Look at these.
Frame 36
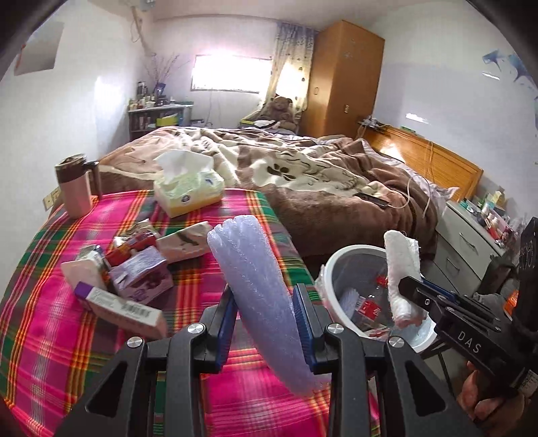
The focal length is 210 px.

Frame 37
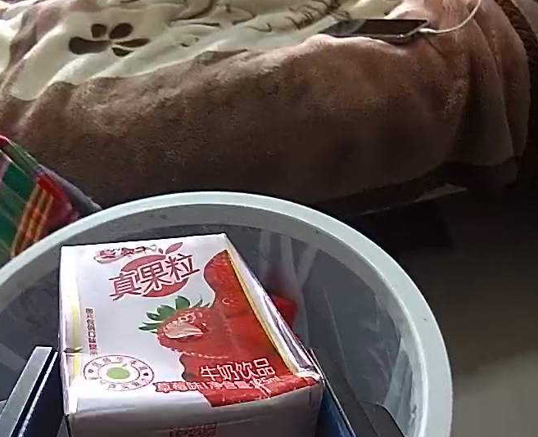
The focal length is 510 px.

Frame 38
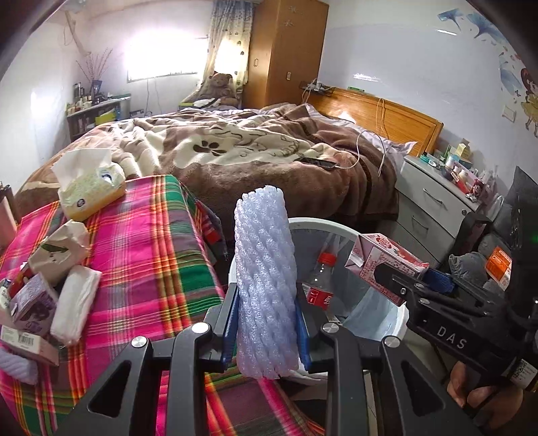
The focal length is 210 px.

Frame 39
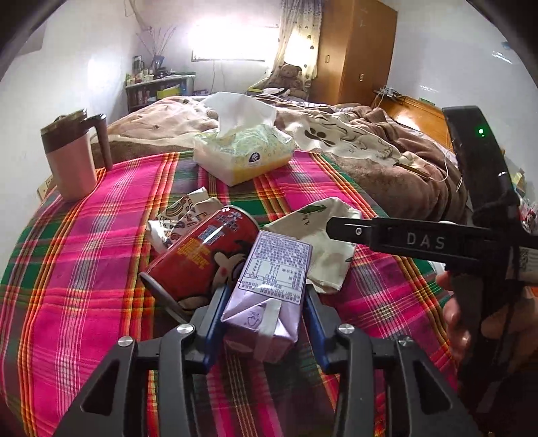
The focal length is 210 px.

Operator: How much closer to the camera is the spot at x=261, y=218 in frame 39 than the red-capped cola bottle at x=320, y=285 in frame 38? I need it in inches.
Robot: 4.0 inches
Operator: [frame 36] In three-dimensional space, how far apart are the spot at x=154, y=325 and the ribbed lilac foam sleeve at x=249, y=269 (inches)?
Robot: 5.5 inches
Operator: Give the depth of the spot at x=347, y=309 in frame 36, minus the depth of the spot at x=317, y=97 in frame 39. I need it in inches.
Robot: -62.5 inches
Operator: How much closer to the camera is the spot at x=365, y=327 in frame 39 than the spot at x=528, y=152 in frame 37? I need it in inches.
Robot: 20.8 inches
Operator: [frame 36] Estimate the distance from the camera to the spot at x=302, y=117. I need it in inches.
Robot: 92.7 inches
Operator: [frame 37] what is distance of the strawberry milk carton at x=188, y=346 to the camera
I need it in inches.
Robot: 4.2 inches
